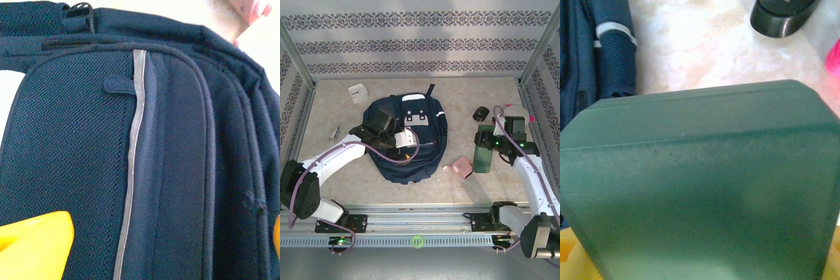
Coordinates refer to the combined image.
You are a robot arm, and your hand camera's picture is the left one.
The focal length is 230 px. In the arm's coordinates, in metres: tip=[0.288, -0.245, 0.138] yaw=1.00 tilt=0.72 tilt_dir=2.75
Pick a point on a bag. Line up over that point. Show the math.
Bag: pixel (175, 134)
Spot straight below the gripper: (181, 219)
Error right in the image ~ -0.004 m
Error up in the image ~ 0.049 m
Image right, in the arm's axes = (cos(yaw), sin(yaw)) = (cos(1.00), sin(1.00)) = (0.540, 0.841)
Image up, in the arm's axes = (-sin(yaw), cos(yaw)) = (-0.841, 0.540)
Move = error right * image right + error up * image up = -0.004 * (0.540, 0.841) + 0.049 * (-0.841, 0.540) = (-0.043, 0.023) m
New position = tip + move = (0.288, -0.245) + (-0.043, 0.023) = (0.245, -0.222) m
Length of the move = sqrt((-0.043)**2 + 0.023**2) = 0.049 m
Lined up to begin with (within 0.02 m)? 0.049 >= 0.02, so no
